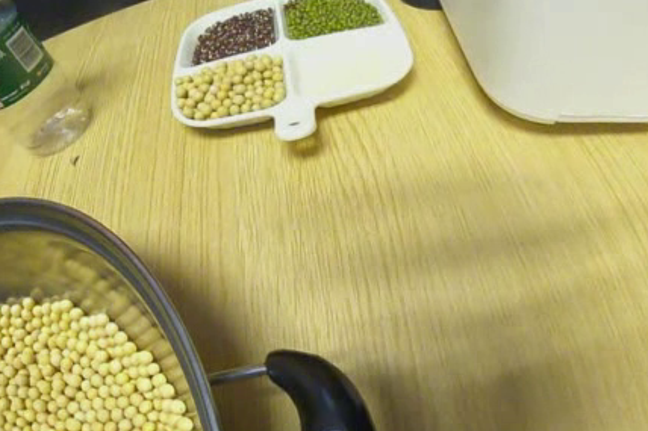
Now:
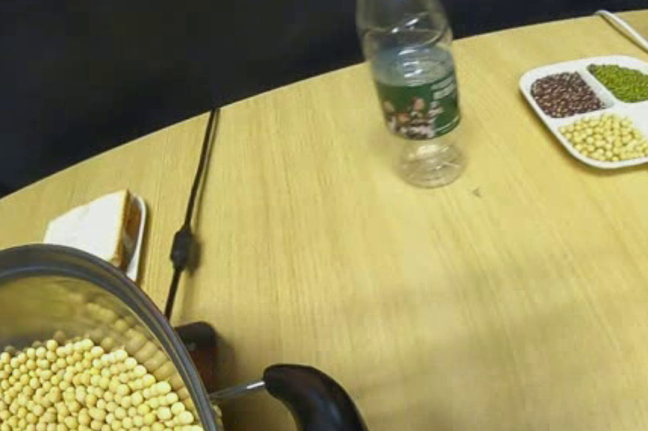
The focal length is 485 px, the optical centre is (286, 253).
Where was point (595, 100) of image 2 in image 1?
[266, 40]
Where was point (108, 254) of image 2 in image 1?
out of view
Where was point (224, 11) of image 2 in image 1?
out of view
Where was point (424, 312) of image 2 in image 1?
out of view
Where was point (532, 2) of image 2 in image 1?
out of view
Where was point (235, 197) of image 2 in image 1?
out of view
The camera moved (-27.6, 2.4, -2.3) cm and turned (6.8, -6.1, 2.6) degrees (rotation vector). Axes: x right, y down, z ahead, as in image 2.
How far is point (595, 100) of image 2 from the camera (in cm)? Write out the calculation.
In image 1: (266, 40)
Lens distortion: too large to triangulate
Depth ~ 36.7 cm
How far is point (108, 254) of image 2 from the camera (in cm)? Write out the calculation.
In image 1: out of view, so can't triangulate
Depth ~ 40.3 cm
